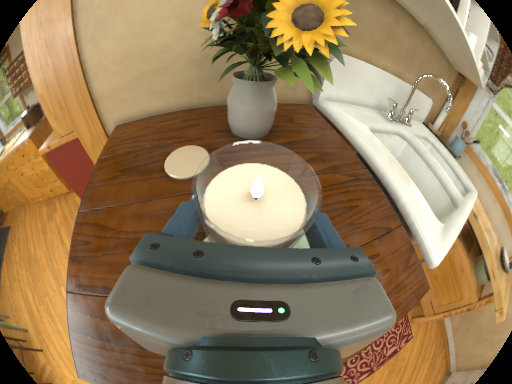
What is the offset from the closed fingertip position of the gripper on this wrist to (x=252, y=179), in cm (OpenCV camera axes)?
(-0.1, -1.9, -1.7)

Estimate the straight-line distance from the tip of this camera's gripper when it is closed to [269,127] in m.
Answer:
0.310

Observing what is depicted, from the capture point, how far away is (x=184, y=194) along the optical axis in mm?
316

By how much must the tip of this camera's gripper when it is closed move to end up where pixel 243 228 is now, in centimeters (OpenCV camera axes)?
(-0.7, 1.6, -4.4)

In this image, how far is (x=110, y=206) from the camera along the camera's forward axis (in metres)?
0.277

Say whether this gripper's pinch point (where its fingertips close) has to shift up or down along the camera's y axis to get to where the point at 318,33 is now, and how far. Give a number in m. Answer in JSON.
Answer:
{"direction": "up", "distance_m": 0.162}

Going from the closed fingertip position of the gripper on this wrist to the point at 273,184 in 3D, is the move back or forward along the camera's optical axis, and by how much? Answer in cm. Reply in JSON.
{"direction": "back", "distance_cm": 1.8}

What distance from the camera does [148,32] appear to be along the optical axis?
0.896 ft

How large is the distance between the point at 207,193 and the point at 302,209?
7.5 centimetres

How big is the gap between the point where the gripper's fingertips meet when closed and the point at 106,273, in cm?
28.7

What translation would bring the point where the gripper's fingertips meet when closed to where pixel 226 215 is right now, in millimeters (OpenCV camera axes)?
(-20, 8, -40)

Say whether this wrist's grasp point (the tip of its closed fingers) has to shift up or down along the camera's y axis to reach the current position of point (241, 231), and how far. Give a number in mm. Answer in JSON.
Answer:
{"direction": "down", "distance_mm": 18}

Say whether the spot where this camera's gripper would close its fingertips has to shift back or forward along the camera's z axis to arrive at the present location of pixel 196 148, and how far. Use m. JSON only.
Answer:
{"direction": "forward", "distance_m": 0.218}

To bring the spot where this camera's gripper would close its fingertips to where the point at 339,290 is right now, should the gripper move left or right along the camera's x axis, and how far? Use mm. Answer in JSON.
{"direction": "right", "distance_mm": 33}

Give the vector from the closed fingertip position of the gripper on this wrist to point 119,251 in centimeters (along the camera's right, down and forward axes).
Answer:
(-23.5, 9.4, 6.4)

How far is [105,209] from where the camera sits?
0.885ft

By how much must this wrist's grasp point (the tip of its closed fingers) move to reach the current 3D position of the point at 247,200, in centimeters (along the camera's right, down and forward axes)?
(-0.5, -0.2, -3.0)

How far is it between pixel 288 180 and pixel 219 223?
0.227 ft

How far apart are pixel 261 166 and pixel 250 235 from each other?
0.218ft

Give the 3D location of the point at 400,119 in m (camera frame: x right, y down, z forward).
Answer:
(0.691, -0.347, 0.587)
